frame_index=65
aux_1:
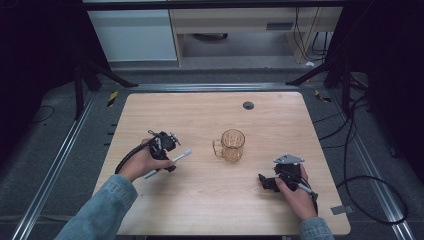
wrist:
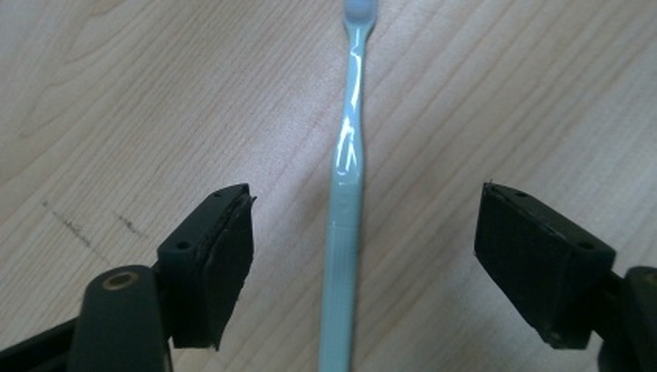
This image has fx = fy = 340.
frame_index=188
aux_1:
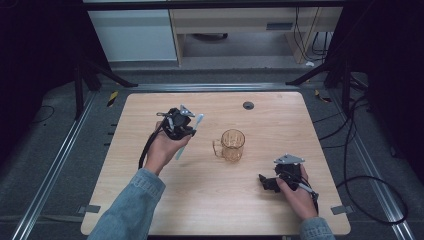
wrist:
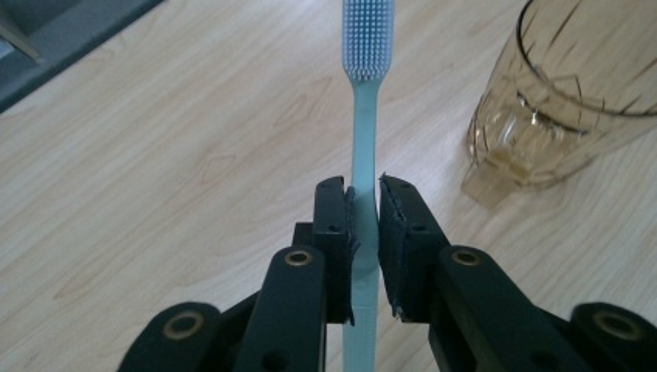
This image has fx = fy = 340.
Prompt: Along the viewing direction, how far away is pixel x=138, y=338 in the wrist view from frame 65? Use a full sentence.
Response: The camera sees pixel x=138, y=338 in the wrist view from frame 65 at a depth of 52 mm.

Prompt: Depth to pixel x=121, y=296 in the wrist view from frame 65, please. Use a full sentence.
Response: The camera sees pixel x=121, y=296 in the wrist view from frame 65 at a depth of 61 mm.

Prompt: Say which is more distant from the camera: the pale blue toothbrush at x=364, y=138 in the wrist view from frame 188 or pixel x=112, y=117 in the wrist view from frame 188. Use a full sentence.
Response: Of the pale blue toothbrush at x=364, y=138 in the wrist view from frame 188 and pixel x=112, y=117 in the wrist view from frame 188, the more distant from the viewpoint is pixel x=112, y=117 in the wrist view from frame 188.

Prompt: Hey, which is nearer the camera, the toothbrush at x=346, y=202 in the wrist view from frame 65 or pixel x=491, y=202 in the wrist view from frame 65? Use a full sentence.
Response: From the camera's viewpoint, the closer of the toothbrush at x=346, y=202 in the wrist view from frame 65 and pixel x=491, y=202 in the wrist view from frame 65 is pixel x=491, y=202 in the wrist view from frame 65.

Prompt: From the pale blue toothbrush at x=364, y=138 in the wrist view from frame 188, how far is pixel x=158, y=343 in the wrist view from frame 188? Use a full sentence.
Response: distance from the pale blue toothbrush at x=364, y=138 in the wrist view from frame 188 to pixel x=158, y=343 in the wrist view from frame 188 is roughly 81 mm

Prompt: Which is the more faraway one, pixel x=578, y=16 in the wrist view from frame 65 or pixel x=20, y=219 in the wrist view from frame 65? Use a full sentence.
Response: Between pixel x=578, y=16 in the wrist view from frame 65 and pixel x=20, y=219 in the wrist view from frame 65, the object deeper in the scene is pixel x=20, y=219 in the wrist view from frame 65.

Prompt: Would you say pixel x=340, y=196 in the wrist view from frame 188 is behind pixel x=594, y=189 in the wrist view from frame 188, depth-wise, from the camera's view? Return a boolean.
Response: False

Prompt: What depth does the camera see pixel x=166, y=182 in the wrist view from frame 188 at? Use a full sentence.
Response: The image puts pixel x=166, y=182 in the wrist view from frame 188 at a depth of 256 mm.

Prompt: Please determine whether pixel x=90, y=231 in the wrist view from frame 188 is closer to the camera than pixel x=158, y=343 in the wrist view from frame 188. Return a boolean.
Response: False

